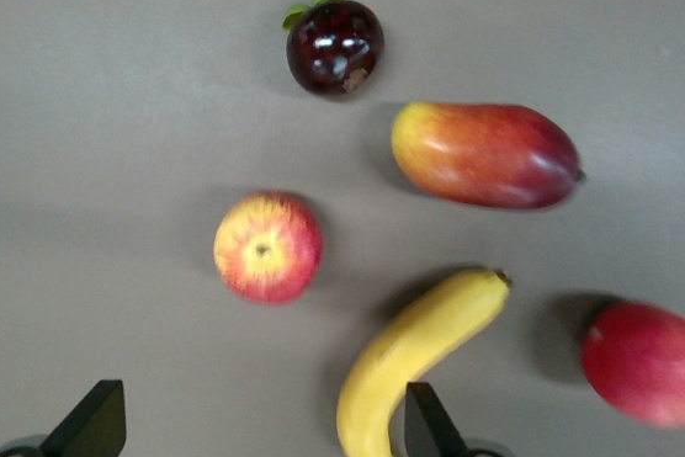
In standard pixel coordinates, does the apple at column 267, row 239 have a larger x-coordinate than the banana?
A. no B. yes
A
If the red mango-like fruit at column 503, row 157 and the green leaf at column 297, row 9 were both pushed rightward across the camera's view, which of the red mango-like fruit at column 503, row 157 or the green leaf would be in the lead?
A. the green leaf B. the red mango-like fruit
B
Does dragging the banana rightward take it away from the middle of the image?
A. no B. yes
B
From the camera's view, which side of the red mango-like fruit at column 503, row 157 should I push, left or right, to slide it toward the green leaf?
A. left B. right
B
